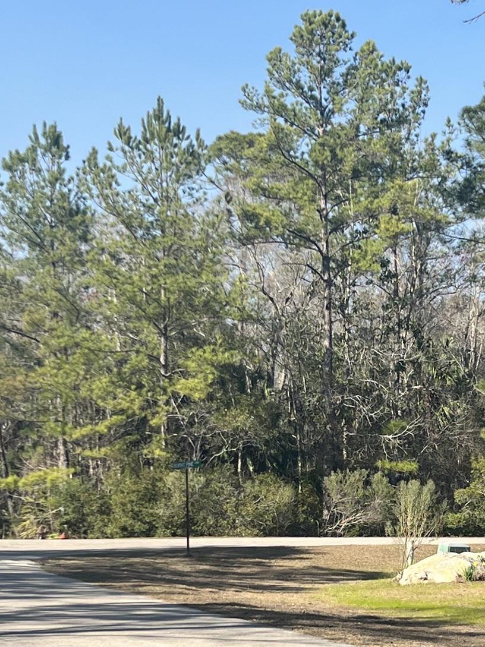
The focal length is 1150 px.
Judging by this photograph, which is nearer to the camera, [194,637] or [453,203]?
[194,637]

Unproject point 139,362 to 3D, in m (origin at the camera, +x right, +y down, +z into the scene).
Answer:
(-3.44, 1.33, 38.91)

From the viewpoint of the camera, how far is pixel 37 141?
4539 cm

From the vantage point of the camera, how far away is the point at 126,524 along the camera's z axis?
3529 centimetres

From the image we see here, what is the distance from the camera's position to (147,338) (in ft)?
130

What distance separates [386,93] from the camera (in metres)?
39.8

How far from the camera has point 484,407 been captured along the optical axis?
3952cm

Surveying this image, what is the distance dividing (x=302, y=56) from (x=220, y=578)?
74.6 ft

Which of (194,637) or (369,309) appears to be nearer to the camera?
(194,637)

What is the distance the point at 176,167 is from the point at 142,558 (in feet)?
55.3

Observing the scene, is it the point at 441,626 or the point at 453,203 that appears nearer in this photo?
the point at 441,626

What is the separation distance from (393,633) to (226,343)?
26.5 meters

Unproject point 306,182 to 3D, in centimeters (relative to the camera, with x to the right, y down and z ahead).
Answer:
(219, -473, 3944)

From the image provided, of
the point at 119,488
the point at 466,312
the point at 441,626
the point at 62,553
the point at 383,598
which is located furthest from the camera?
the point at 466,312

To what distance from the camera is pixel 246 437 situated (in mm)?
37651

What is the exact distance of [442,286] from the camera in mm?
42207

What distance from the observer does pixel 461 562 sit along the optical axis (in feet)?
65.3

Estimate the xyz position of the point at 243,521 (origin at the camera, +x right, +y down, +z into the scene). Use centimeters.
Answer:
(2, 606, 3491)

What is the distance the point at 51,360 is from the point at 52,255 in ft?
17.3

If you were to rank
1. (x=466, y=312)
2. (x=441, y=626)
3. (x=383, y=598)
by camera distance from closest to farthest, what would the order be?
(x=441, y=626) < (x=383, y=598) < (x=466, y=312)

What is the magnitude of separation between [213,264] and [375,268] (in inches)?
213

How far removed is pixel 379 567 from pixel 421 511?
137 inches

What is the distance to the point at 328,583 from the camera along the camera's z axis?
70.3ft
